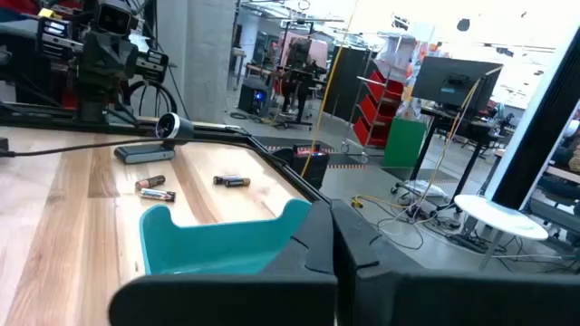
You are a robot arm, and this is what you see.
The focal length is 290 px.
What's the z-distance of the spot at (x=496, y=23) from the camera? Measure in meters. 4.501 meters, roughly.
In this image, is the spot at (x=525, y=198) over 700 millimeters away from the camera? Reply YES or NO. YES.
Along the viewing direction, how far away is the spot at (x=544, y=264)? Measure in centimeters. Around 264.5 centimeters.
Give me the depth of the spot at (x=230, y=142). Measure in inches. About 31.4 inches from the camera.
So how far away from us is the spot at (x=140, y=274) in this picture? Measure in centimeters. It's 30.3 centimeters away.
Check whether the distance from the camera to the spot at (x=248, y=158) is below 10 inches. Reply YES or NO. NO.
